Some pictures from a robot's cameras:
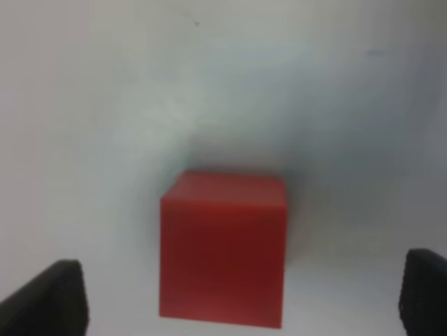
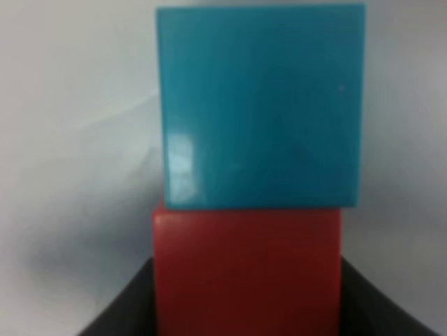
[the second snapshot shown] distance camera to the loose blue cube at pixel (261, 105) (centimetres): 8.5
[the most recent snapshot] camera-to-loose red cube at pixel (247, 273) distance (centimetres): 9.4
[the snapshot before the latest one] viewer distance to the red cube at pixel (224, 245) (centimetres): 13.4
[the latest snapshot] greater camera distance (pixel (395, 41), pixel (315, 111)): pixel (395, 41)
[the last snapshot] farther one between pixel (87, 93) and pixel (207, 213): pixel (87, 93)
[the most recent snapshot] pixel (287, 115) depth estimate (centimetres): 8.5
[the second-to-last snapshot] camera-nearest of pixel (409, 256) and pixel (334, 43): pixel (409, 256)
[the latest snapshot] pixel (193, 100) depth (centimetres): 8.5
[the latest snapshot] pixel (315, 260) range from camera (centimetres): 9.4
